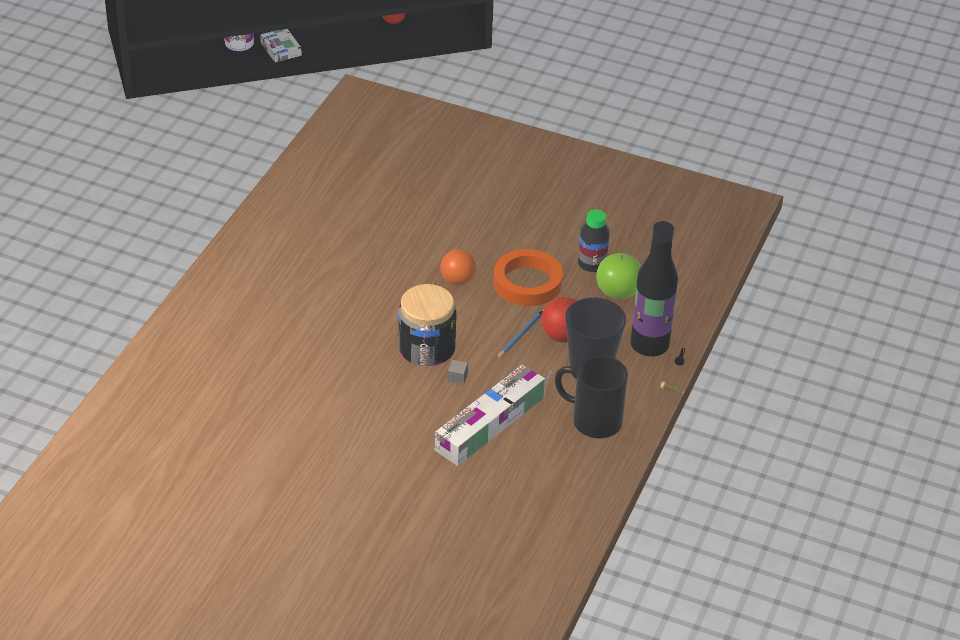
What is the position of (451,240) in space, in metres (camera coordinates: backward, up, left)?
(-3.305, 0.128, 0.046)

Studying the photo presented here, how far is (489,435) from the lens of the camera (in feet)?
9.748

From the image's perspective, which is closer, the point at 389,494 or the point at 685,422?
the point at 389,494

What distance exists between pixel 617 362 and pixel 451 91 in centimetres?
208.3

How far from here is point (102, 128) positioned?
4798 millimetres

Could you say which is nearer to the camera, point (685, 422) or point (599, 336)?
point (599, 336)

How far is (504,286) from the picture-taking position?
10.473ft

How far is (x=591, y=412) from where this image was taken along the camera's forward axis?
9.708 ft

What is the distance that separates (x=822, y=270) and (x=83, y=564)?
7.191ft

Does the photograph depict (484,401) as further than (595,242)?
No

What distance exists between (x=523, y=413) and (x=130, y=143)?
6.633ft

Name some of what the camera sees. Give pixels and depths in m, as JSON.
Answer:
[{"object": "block", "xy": [457, 372], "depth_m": 3.049}, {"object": "cup", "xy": [593, 329], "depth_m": 3.087}]

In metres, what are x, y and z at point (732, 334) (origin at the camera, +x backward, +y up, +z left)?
(-4.346, -0.031, -0.534)

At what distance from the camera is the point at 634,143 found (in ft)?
15.802

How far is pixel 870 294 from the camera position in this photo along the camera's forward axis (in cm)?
445.2

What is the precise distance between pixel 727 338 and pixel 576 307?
4.399 ft

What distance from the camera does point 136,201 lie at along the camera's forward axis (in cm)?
460.8

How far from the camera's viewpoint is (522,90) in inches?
195.10
